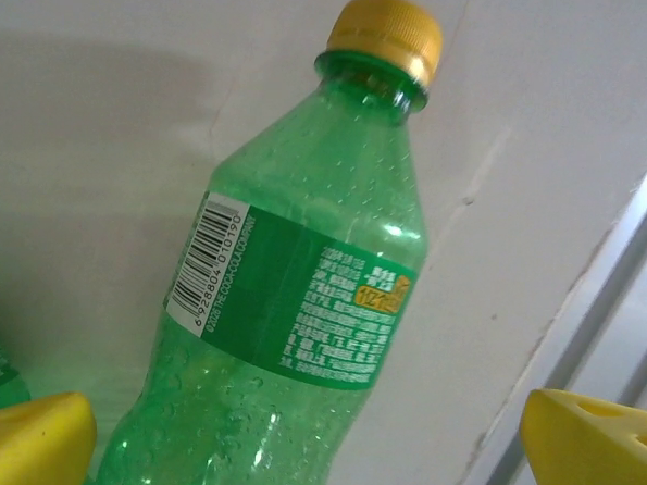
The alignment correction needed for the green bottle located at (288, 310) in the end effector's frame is 0.4 cm left and 2.1 cm up.
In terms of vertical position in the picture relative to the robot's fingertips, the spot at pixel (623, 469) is further down.
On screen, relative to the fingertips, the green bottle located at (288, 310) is higher.
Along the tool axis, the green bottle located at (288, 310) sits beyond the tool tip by 0.8 cm.
